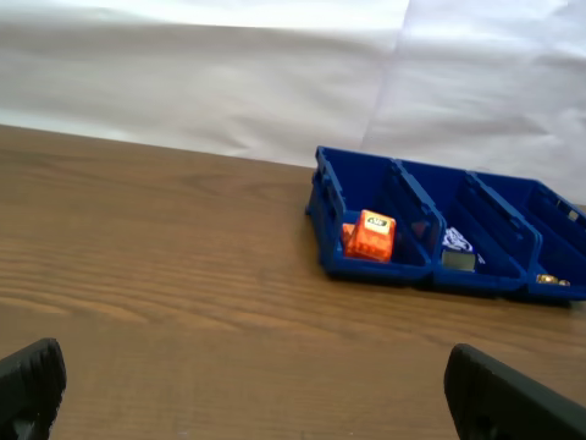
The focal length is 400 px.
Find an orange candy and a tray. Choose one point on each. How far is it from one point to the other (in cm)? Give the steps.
Orange candy: pixel (370, 235), depth ~ 39.4 cm
Tray: pixel (548, 210), depth ~ 47.5 cm
Gap in the image plane ~ 24.4 cm
Depth gap = 47.5 - 39.4 = 8.1 cm
Distance = sqrt(gap in the image plane**2 + depth gap**2) = sqrt(24.4**2 + 8.1**2) = 25.7 cm
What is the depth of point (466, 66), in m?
0.546
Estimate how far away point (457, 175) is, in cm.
49.5
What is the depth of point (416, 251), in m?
0.387
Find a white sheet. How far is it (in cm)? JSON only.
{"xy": [232, 61], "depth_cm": 53.5}
